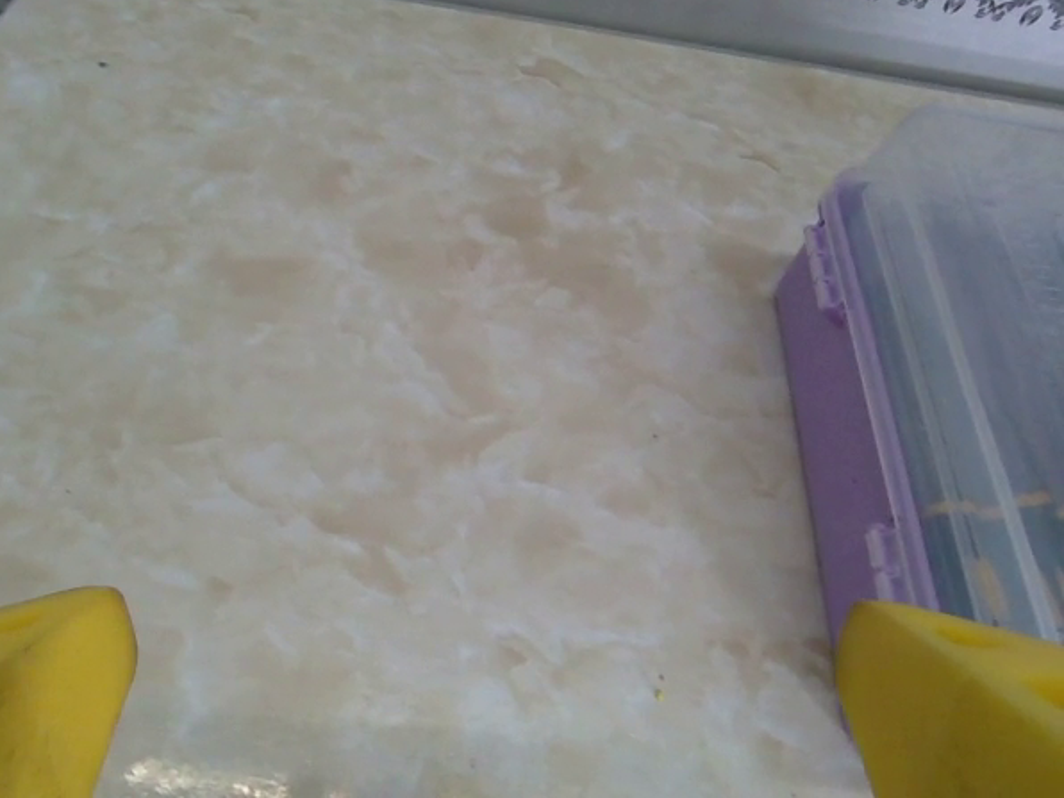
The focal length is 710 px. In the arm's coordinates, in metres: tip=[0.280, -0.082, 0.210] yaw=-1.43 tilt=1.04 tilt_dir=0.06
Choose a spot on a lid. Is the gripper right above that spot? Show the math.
Lid: at (947, 227)
Going straight down, the gripper lands at: (405, 759)
Error right in the picture ≈ 0.228 m
Error up in the picture ≈ 0.212 m
Picture right, in the arm's axes = (cos(yaw), sin(yaw)) = (cos(-1.43), sin(-1.43)) = (0.140, -0.990)
Picture up, in the arm's axes = (-sin(yaw), cos(yaw)) = (0.990, 0.140)
Move = error right · picture right + error up · picture up = 0.228 · (0.140, -0.990) + 0.212 · (0.990, 0.140) = (0.242, -0.196) m
Target = tip + move = (0.280, -0.082) + (0.242, -0.196) = (0.522, -0.278) m
Length of the move = √(0.242² + (-0.196)²) = 0.311 m
Lined up (within 0.02 m)? 0.311 ≥ 0.02, so no
